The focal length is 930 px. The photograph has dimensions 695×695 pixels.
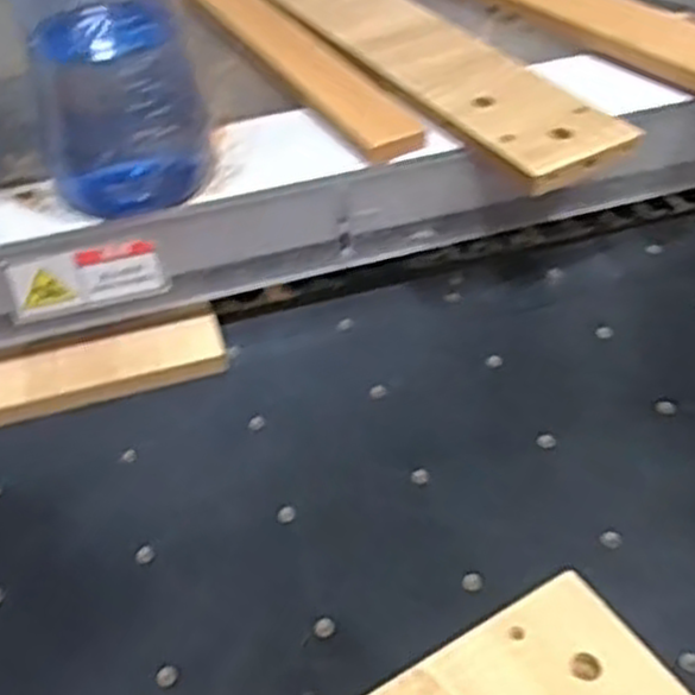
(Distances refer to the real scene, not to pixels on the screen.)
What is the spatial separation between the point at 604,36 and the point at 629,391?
31.0 cm

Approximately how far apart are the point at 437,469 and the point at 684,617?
0.155 metres

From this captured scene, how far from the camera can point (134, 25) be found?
513 mm

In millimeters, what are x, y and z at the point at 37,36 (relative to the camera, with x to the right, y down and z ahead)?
(-191, -192, 554)

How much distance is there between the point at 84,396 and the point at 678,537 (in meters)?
0.376

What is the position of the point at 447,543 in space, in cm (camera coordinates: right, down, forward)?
(5.6, 10.9, 52.8)

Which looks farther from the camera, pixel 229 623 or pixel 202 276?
pixel 202 276

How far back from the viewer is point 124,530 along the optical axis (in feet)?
1.782

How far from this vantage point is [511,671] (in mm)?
452

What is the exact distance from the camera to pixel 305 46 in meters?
0.717

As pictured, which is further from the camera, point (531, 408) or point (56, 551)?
point (531, 408)

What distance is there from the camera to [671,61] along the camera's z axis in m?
0.707

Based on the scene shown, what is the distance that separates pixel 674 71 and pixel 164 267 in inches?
16.13

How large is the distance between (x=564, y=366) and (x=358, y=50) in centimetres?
29.2

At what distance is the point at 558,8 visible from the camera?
772 mm

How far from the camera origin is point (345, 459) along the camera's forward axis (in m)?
0.575

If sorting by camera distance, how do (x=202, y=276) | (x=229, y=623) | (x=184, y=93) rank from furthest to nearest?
(x=202, y=276)
(x=184, y=93)
(x=229, y=623)

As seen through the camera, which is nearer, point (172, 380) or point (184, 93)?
point (184, 93)

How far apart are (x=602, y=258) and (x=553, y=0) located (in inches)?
9.61

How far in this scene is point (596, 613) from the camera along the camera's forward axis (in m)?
0.472

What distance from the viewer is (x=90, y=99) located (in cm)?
53.7

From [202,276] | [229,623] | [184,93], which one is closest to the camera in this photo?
[229,623]

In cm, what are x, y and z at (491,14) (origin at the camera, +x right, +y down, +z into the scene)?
(12.3, -28.5, 77.8)
